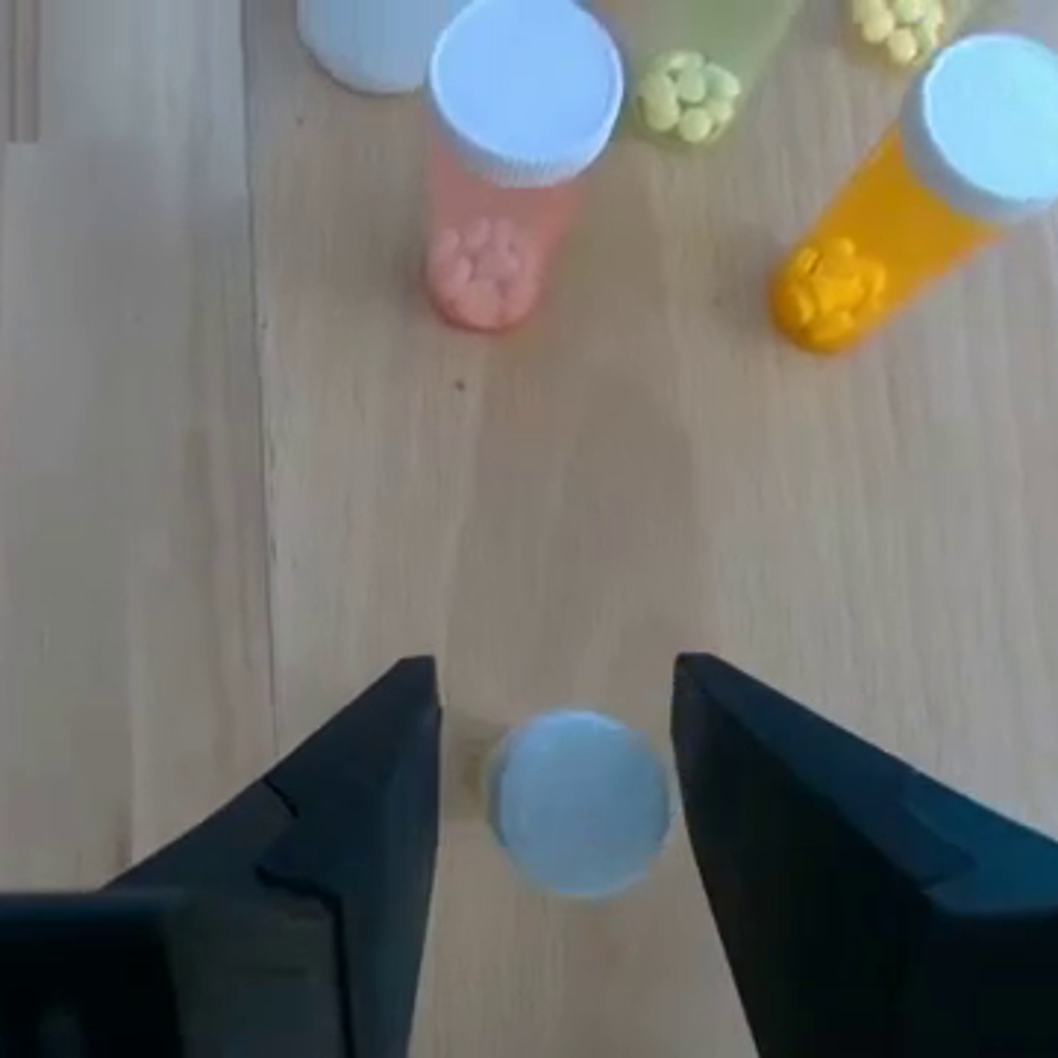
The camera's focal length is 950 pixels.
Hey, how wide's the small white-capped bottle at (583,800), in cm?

1.9 cm

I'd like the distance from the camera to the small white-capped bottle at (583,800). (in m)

0.101 m

